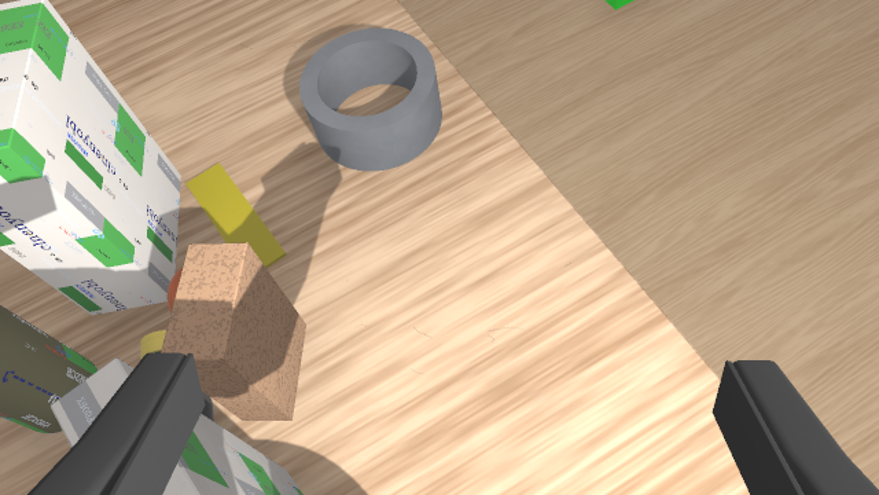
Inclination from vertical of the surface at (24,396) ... 0°
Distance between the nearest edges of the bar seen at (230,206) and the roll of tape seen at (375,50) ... 2.8in
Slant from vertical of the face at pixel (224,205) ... 90°
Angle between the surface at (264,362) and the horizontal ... 90°
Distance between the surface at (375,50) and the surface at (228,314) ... 10.7in
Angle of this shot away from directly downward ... 30°
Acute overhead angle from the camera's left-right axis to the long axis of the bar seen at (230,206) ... 53°
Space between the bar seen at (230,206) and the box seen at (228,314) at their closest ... 1.5in
